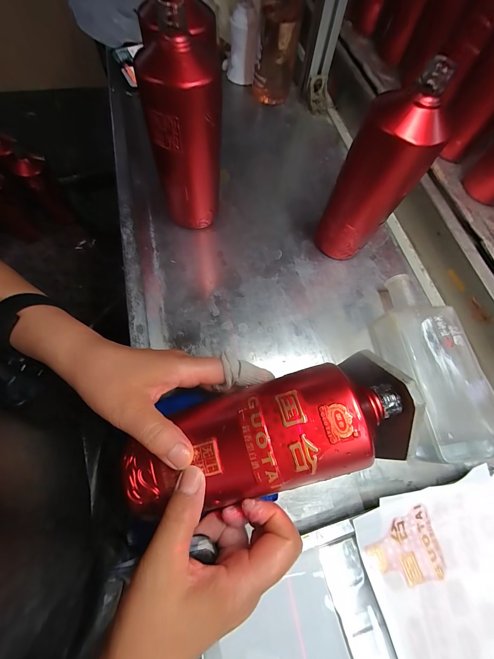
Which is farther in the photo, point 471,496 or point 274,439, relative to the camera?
point 471,496

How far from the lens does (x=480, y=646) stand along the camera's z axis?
247 millimetres

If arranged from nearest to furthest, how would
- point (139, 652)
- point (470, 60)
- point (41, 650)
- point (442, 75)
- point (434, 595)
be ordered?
1. point (139, 652)
2. point (41, 650)
3. point (442, 75)
4. point (434, 595)
5. point (470, 60)

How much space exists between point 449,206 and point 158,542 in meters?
0.58

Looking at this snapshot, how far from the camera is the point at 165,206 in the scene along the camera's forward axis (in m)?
0.41

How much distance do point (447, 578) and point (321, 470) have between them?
211 mm

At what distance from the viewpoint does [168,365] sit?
21.1 cm

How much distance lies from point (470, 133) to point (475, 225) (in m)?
0.17

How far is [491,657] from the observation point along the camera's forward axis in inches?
9.61

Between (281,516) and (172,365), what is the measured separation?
131 mm

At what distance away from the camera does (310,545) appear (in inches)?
10.07

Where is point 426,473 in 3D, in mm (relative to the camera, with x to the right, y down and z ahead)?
(201, 161, 300)

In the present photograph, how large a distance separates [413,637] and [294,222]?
1.632ft

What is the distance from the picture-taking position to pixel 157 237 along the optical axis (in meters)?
0.40

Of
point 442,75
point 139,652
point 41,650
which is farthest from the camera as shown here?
point 442,75

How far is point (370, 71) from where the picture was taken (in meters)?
0.63

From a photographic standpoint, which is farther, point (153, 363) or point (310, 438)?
point (153, 363)

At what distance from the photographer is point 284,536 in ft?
0.56

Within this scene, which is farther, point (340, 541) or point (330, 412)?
point (340, 541)

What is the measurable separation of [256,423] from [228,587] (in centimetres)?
9.0

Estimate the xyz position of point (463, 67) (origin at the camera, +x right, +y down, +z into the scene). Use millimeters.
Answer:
(364, -439, 450)

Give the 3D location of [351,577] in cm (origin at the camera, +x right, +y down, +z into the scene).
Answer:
(10.1, 24.0, 26.0)

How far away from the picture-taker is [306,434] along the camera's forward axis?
18.1 cm
